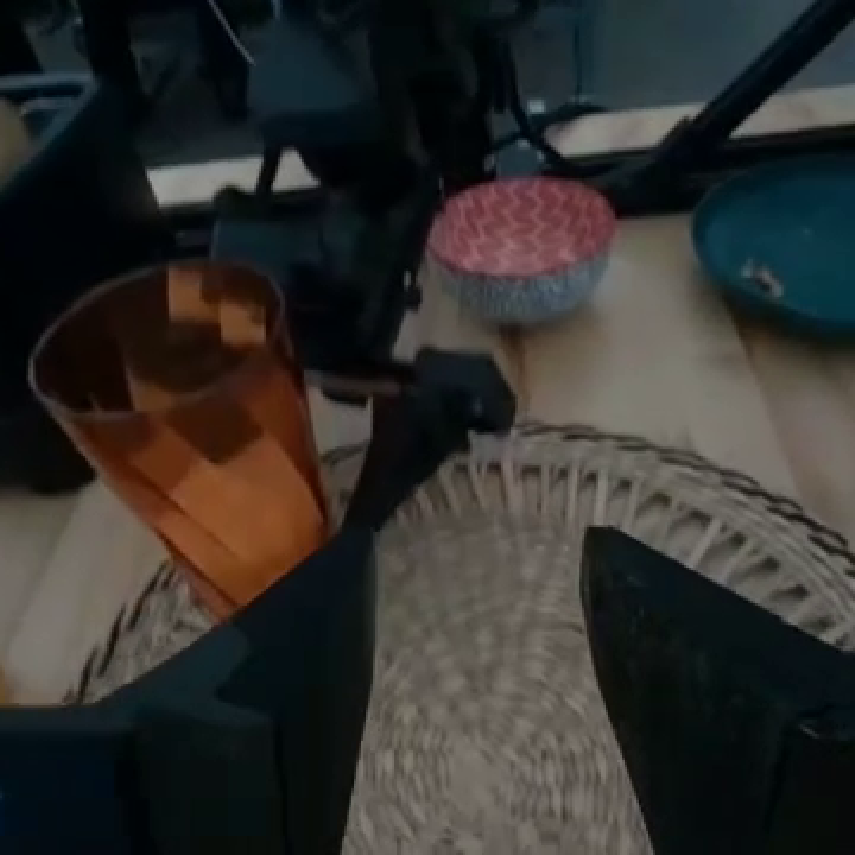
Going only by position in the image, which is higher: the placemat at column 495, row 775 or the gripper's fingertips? the gripper's fingertips
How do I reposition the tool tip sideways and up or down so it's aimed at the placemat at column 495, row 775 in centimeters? right by 1.7 centimeters / down by 17.0 centimeters
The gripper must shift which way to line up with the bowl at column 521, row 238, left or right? right
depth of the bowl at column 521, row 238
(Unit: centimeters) ~52.7 centimeters
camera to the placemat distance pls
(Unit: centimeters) ~29.8 centimeters
